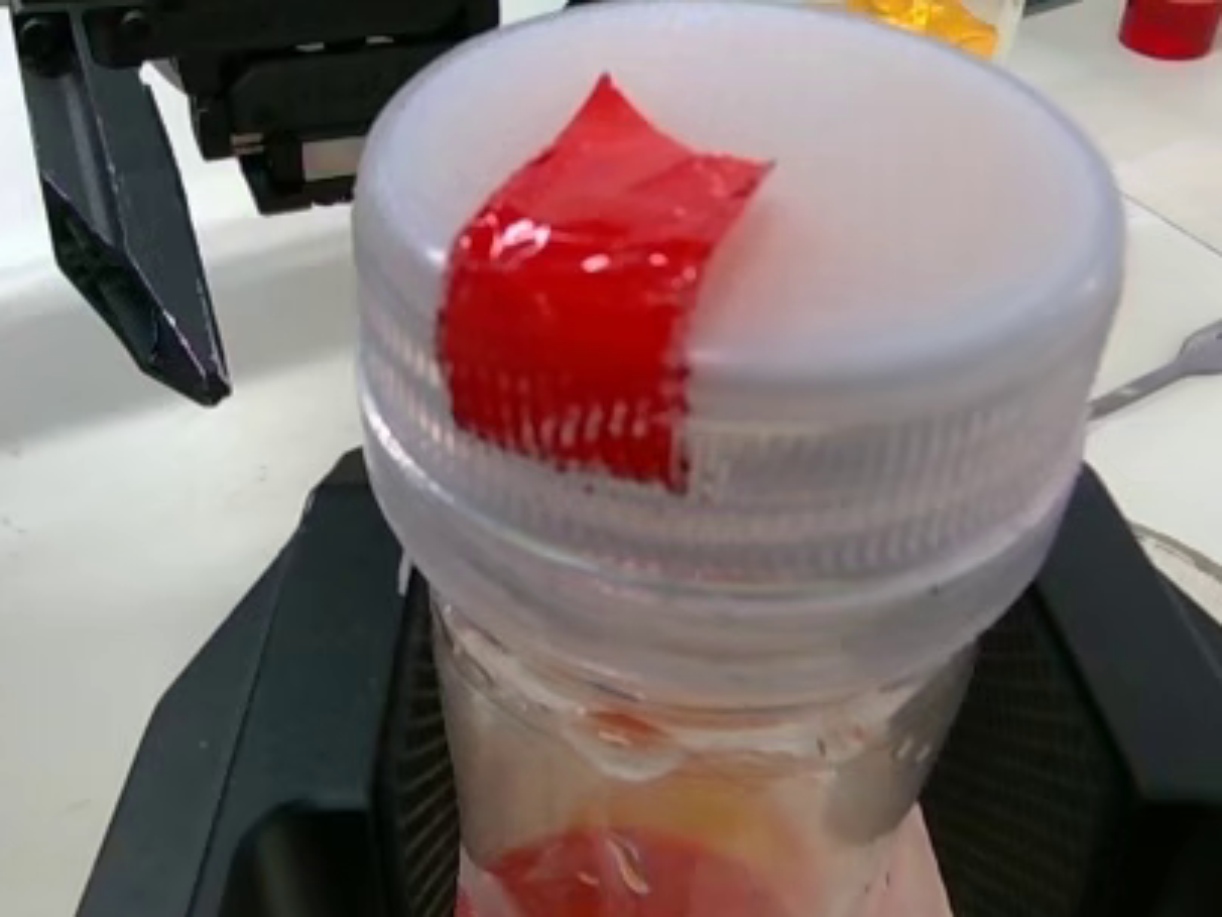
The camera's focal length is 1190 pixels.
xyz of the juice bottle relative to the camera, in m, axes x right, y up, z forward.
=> (0.005, -0.007, 0.054)
